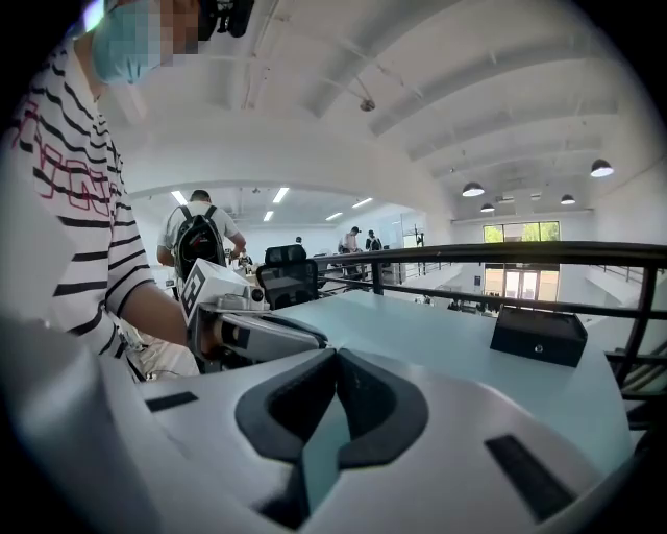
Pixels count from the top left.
Point (239, 281) and point (437, 149) differ in depth, and the closer of them is point (239, 281).
The camera sees point (331, 329) at a depth of 0.57 m.
For point (456, 337) versus point (403, 218), closer to the camera is point (456, 337).
The distance between the lens and point (272, 221) is 4.78 m.
Between point (331, 329) and point (272, 221), the distance is 5.02 m.
The camera depth at point (430, 269) is 4.49 m.
